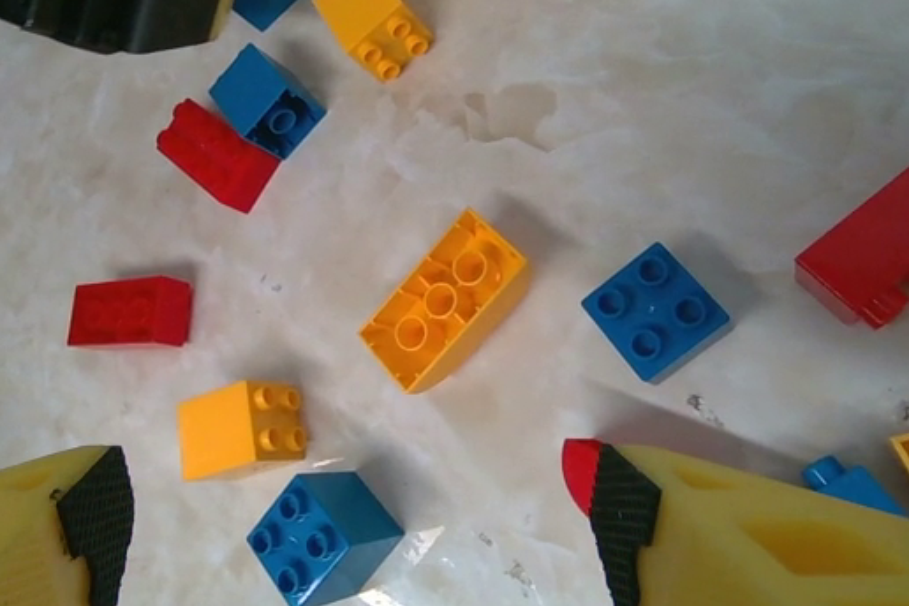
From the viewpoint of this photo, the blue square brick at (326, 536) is 0.228 m away.
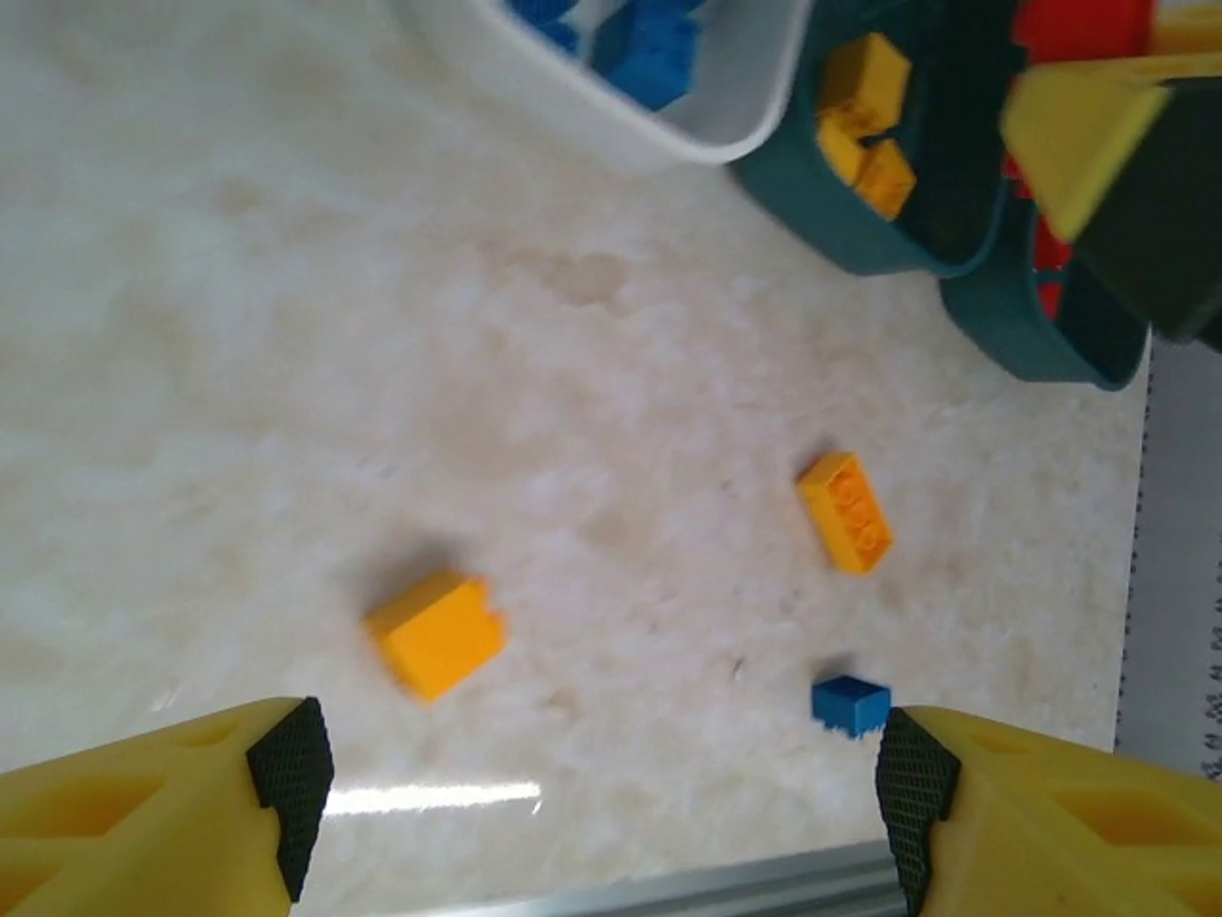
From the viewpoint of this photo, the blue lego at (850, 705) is 0.406 m away.
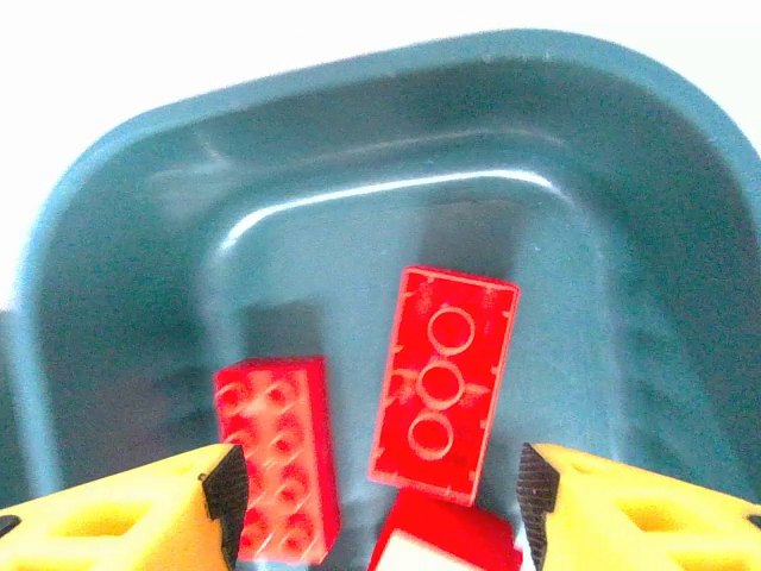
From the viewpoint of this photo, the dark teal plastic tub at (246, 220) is 0.160 m away.
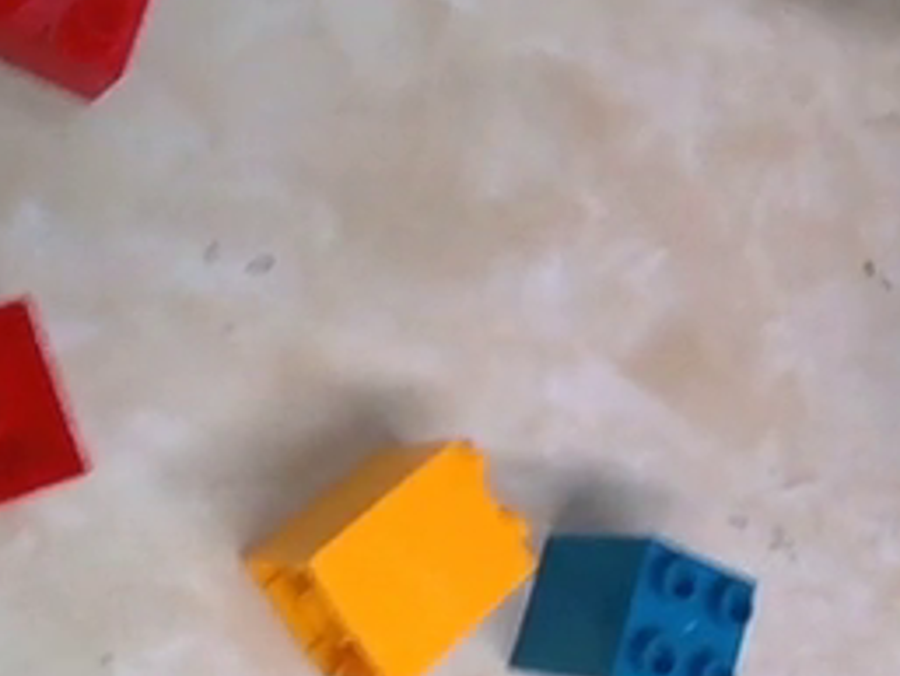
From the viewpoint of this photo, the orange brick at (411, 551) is 0.258 m away.
